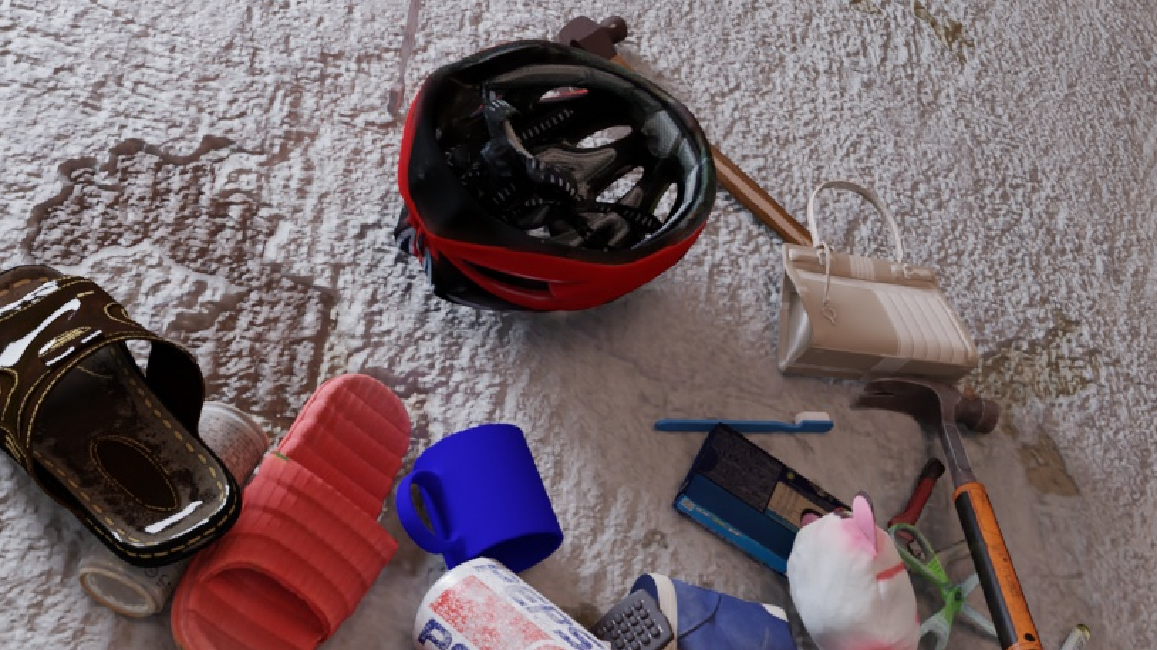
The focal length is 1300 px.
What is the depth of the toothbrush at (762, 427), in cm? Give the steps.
Edges: (653, 427), (833, 421)
True size across the line of sight ~ 14.9 cm
Apparent size = sqrt((833 - 653)**2 + (427 - 421)**2) = 180 px
Depth = focal length * true size / apparent size = 1300 * 14.9 / 180 = 107.6 cm
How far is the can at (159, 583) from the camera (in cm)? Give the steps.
Edges: (238, 409), (106, 607)
True size across the line of sight ~ 14.8 cm
Apparent size = sqrt((238 - 106)**2 + (607 - 409)**2) = 238 px
Depth = focal length * true size / apparent size = 1300 * 14.8 / 238 = 80.8 cm
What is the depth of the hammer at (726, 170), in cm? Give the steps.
Edges: (568, 21), (811, 235)
True size across the line of sight ~ 30.1 cm
Apparent size = sqrt((811 - 568)**2 + (235 - 21)**2) = 324 px
Depth = focal length * true size / apparent size = 1300 * 30.1 / 324 = 120.8 cm
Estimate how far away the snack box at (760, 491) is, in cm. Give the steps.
Edges: (714, 426), (842, 510)
True size across the line of sight ~ 12.1 cm
Apparent size = sqrt((842 - 714)**2 + (510 - 426)**2) = 153 px
Depth = focal length * true size / apparent size = 1300 * 12.1 / 153 = 102.8 cm
